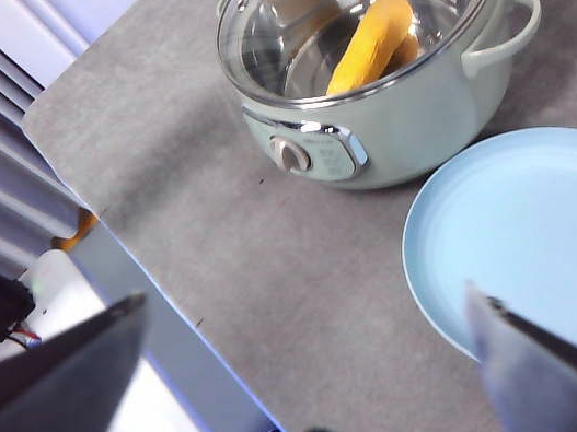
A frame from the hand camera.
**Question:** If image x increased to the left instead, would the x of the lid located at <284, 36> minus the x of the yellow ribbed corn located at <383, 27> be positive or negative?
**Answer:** Positive

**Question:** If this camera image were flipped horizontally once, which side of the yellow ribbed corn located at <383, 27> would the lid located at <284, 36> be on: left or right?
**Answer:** Right

